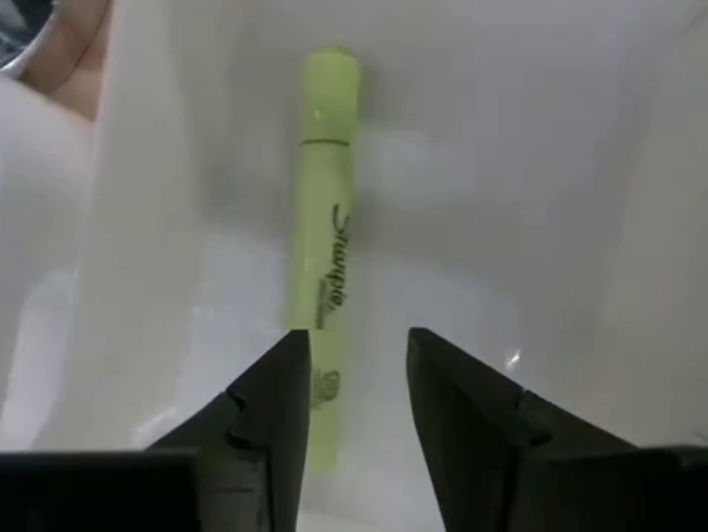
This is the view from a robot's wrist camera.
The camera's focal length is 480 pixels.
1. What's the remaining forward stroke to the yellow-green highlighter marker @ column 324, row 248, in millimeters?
32 millimeters.
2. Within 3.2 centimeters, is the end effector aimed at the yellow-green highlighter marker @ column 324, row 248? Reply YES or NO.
YES.
